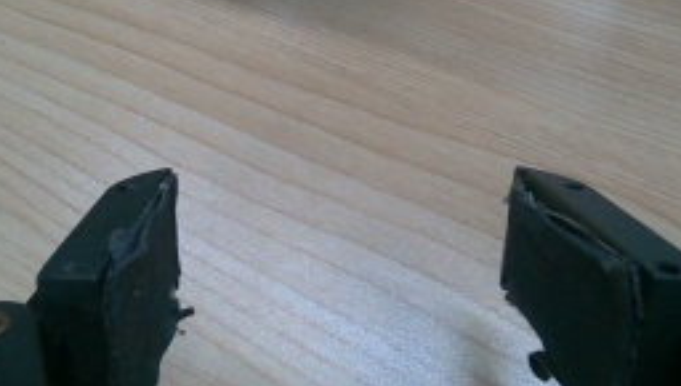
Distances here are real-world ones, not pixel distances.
Query: For the log: distance between pixel (3, 57) and pixel (1, 272)? Reply in plain English.
Result: It's about 8.6 cm.
Query: How far is pixel (679, 70) from where the picture was taken? Reply in plain English.
Result: Around 16.7 cm.
Query: How do pixel (43, 43) and pixel (610, 371) compare, which is closer to the camera? Reply in plain English.
Result: Closer: pixel (610, 371)
Query: In terms of depth, which comes first from the camera: pixel (1, 272) or pixel (3, 57)? Reply in plain English.
Result: Pixel (1, 272) is in front.
Query: Which one is farther, camera-wise: pixel (131, 360) or pixel (400, 326)? Reply in plain English.
Result: Probably pixel (400, 326).
Query: How far does pixel (131, 360) sit from pixel (610, 371)? Reply in plain English.
Result: About 6.0 cm.
Query: Please determine how far apart pixel (679, 70) and pixel (43, 43) are. Reply in plain English.
Result: That's roughly 20.1 cm.
